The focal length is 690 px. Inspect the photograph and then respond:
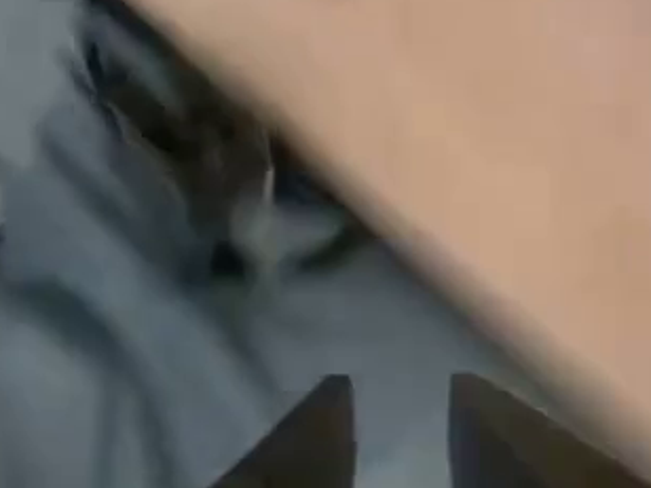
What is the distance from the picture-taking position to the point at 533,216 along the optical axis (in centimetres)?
21.1

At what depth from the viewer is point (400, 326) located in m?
0.269

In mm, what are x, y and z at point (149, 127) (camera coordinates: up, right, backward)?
(43, -65, -260)

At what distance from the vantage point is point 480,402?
3.59 inches

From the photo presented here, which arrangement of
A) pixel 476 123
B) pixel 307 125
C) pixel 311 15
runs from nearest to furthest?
1. pixel 476 123
2. pixel 311 15
3. pixel 307 125

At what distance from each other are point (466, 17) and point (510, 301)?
92 millimetres

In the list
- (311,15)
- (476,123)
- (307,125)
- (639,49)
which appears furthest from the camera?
(307,125)

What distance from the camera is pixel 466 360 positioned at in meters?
0.254

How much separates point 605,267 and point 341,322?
0.392ft

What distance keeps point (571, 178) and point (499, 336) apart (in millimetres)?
67

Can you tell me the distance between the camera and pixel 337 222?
0.868ft

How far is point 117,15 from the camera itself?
0.298m

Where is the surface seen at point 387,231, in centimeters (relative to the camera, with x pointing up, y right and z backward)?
(0.4, 2.3, -25.1)

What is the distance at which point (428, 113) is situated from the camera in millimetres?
218

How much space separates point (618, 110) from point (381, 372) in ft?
0.488

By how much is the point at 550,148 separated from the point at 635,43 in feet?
0.121

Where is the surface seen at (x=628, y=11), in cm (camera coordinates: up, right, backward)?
(5.7, 7.4, -16.9)

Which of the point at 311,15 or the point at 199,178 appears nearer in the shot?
the point at 311,15

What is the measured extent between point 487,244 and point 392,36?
0.237ft

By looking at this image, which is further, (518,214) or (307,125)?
(307,125)

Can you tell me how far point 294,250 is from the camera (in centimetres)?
28.6

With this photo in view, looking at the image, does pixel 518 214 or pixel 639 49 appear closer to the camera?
pixel 639 49

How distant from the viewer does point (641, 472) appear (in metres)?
0.227
